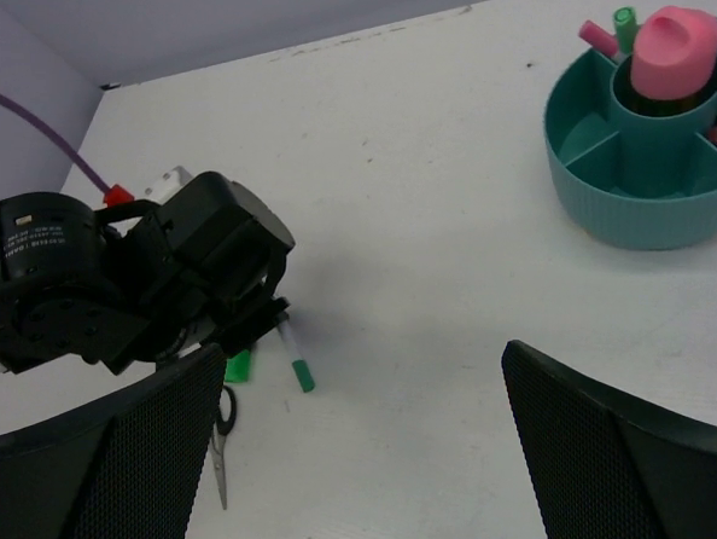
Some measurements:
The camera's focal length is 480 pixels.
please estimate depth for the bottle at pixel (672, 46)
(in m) 0.26 meters.
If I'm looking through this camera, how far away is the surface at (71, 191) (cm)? Depth: 77 centimeters.
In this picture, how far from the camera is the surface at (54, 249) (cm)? About 22 centimeters from the camera.
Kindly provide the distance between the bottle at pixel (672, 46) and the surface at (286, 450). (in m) It comes to 0.41 meters.
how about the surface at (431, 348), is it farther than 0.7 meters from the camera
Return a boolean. False
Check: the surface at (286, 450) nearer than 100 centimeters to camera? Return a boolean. True
